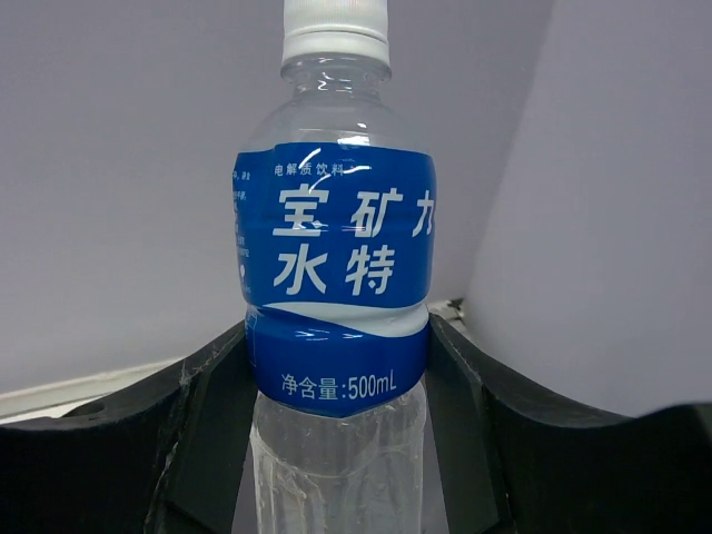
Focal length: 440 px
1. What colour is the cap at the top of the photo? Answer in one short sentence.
The cap is white.
2. is the spot at pixel (12, 405) behind the spot at pixel (128, 409) depth-wise
Return a boolean.
True
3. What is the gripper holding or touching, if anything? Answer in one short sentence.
The gripper is holding a clear plastic drink bottle with a printed label.
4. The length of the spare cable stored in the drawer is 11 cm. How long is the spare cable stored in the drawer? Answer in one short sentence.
The spare cable is 11 cm long.
5. Please report the distance between the lens and the bottle near (334, 277). Reply in plain English.
The camera is separated from the bottle near (334, 277) by 10.8 cm.
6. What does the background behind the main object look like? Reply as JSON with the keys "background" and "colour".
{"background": "plain, smooth wall-like surfaces", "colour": "grey"}
